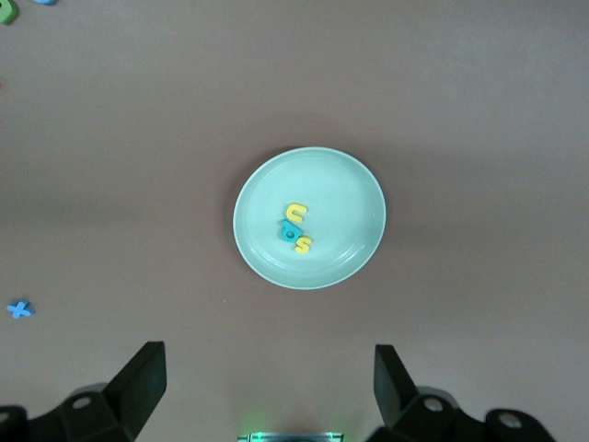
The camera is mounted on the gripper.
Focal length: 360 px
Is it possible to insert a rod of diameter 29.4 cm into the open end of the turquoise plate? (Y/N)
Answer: N.
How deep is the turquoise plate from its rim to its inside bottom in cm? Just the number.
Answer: 1.9
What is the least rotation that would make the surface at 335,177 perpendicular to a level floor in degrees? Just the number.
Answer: 87
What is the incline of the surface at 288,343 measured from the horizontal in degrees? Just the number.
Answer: 0
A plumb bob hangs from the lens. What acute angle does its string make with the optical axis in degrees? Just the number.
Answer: 23
